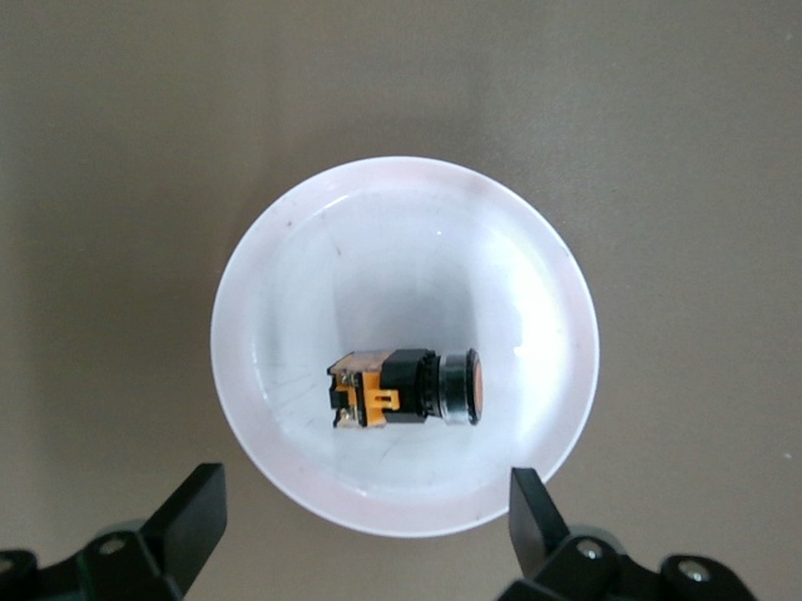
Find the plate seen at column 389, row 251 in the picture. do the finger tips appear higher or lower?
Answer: Lower.
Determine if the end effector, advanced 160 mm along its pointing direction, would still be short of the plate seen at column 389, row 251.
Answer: No.
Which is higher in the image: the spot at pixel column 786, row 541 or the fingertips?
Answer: The fingertips.
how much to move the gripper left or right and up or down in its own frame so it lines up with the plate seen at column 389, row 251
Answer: Right by 4 mm; up by 76 mm.
